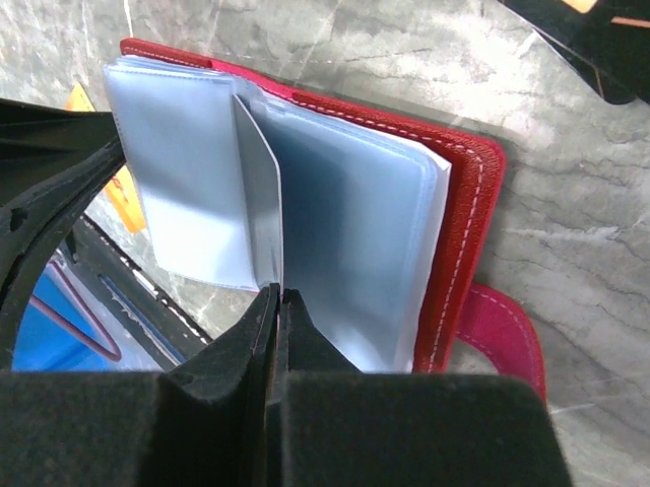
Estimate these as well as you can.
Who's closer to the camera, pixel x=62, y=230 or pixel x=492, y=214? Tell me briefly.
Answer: Pretty sure it's pixel x=492, y=214.
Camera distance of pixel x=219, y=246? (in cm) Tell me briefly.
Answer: The camera is 18.5 centimeters from pixel x=219, y=246.
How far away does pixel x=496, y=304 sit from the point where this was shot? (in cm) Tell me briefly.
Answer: Its depth is about 11.6 centimeters.
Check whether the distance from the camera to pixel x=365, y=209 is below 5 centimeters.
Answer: No.
